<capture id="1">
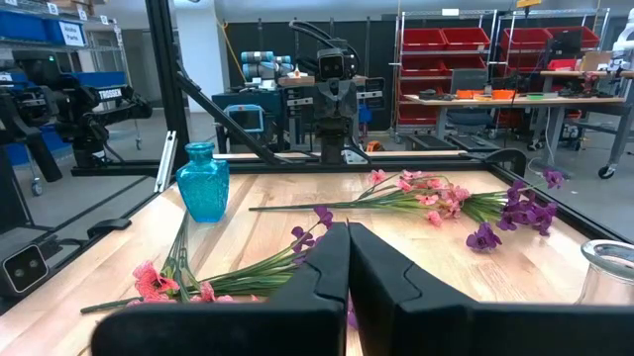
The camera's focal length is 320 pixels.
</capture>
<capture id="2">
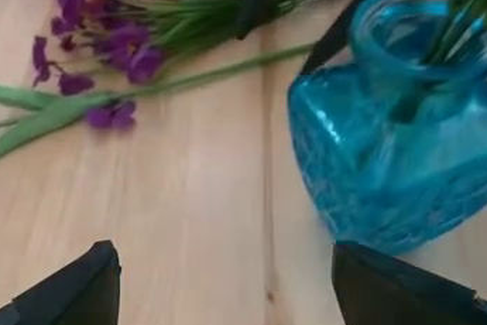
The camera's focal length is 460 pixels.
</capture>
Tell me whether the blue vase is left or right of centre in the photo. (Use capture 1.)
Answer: left
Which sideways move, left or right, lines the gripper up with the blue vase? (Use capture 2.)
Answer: right
